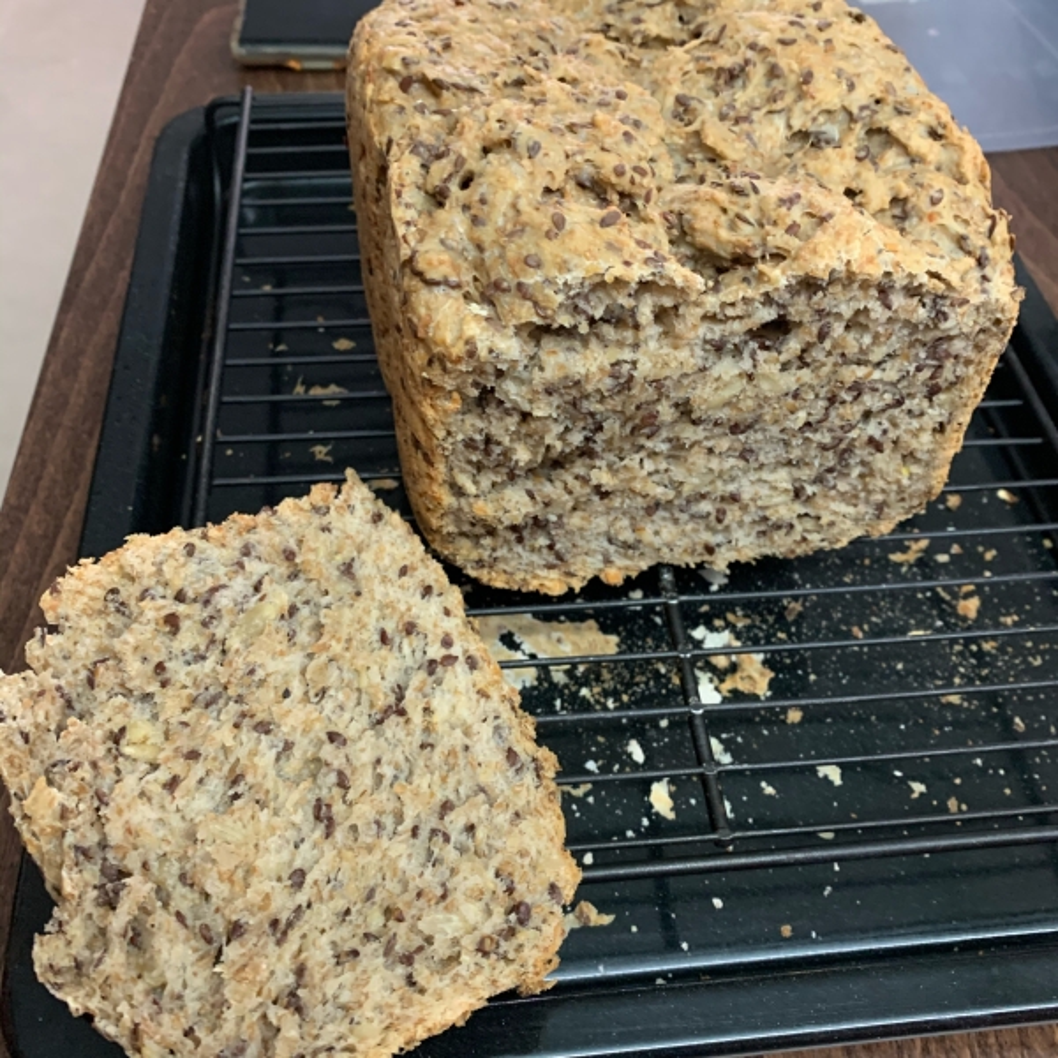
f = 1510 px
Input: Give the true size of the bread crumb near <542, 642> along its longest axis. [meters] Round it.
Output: 0.03 meters
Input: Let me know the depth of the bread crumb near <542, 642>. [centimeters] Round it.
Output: 34 centimeters
